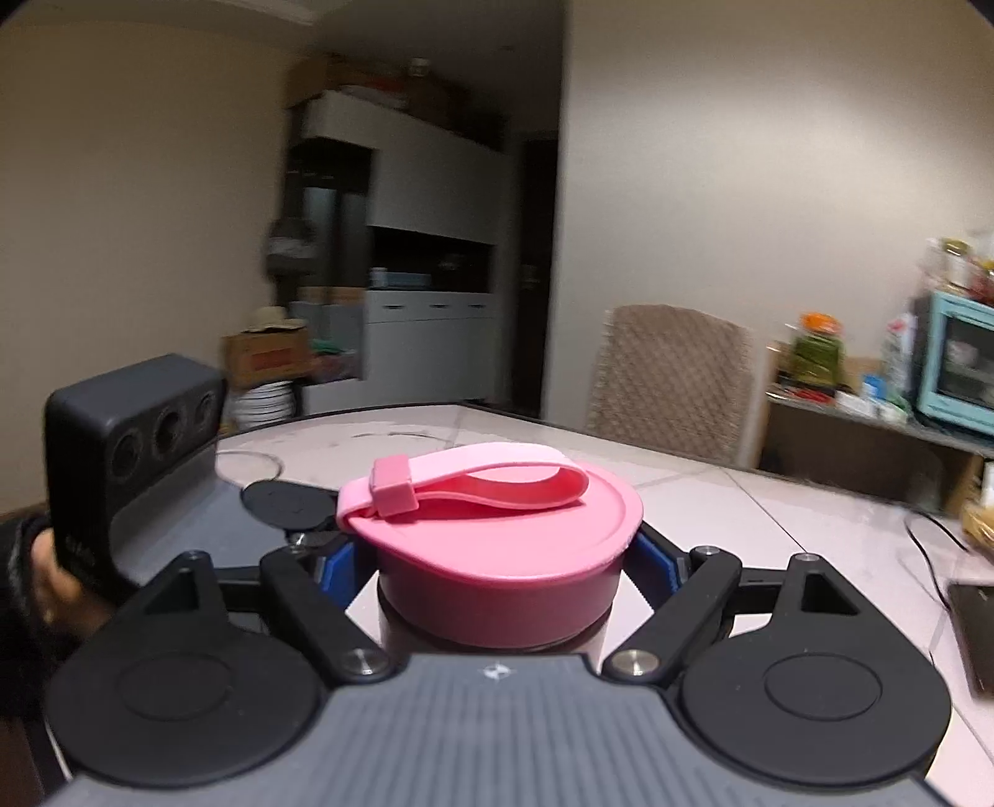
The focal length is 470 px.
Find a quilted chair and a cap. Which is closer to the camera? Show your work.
Quilted chair: at (671, 372), depth ~ 118.8 cm
Cap: at (497, 559), depth ~ 11.2 cm
Depths: 11.2 < 118.8
Answer: cap
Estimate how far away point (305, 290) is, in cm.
245.5
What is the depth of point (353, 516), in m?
0.128
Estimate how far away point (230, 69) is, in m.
1.525
